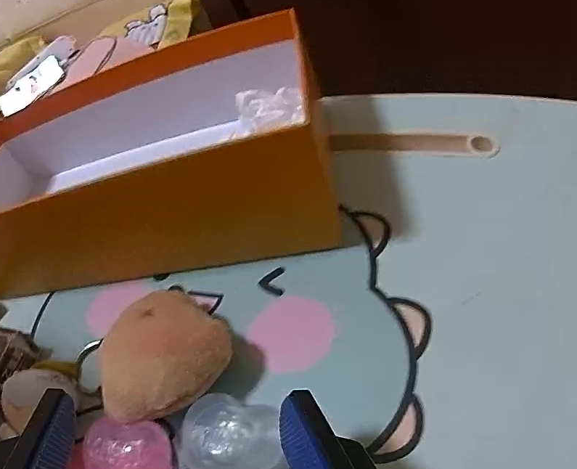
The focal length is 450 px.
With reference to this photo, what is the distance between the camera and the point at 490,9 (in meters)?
0.595

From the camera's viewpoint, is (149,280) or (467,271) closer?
(467,271)

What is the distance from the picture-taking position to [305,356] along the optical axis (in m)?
0.166

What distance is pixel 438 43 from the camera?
26.61 inches

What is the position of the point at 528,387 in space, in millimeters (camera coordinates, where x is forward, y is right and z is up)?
(136, 89, -49)

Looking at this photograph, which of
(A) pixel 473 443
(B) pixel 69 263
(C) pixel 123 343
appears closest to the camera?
(A) pixel 473 443

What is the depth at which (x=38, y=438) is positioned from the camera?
8.0cm

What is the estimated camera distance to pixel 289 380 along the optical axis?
160mm

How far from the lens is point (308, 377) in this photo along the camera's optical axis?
159 mm

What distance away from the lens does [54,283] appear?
21.7 cm

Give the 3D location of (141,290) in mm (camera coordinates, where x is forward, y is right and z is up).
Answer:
(209, -72, -27)

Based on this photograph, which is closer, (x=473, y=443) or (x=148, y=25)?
(x=473, y=443)

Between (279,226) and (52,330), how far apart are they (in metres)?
0.131

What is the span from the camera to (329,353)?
0.165 metres

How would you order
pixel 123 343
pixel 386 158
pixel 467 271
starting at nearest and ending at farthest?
pixel 123 343
pixel 467 271
pixel 386 158

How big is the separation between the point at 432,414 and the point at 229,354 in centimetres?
7.6

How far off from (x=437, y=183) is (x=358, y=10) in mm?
580

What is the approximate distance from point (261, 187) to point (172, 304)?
55mm

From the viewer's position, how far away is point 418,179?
215 mm

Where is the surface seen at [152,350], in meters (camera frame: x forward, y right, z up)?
(0.146, -0.047, -0.040)

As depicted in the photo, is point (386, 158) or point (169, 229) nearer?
point (169, 229)

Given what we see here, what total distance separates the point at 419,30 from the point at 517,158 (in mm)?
559

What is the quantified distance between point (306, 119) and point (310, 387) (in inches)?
3.70
